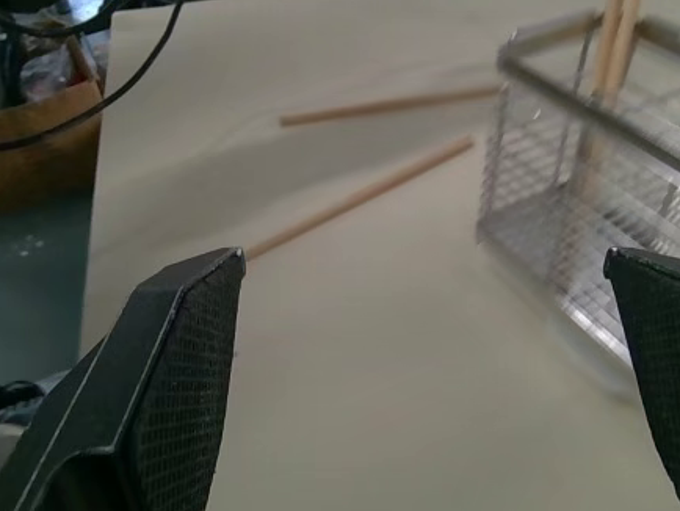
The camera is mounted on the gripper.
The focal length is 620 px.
camera to pixel 406,196 distance pls
Use inches. Return JSON.
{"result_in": 16.6}
Compared with pixel 179,420, is pixel 437,173 closer to the camera? Return JSON.
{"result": false}
So which is further, pixel 486,245 or pixel 323,181? Return JSON.
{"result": "pixel 323,181"}
How far off is pixel 676,162 from whoever took this picture? Use inches. Return JSON.
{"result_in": 9.0}
Depth of pixel 160,456 from the viewer? Use inches. Return JSON.
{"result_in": 2.5}
how far apart pixel 406,196 and pixel 486,245
Use inches. Return JSON.
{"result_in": 2.7}
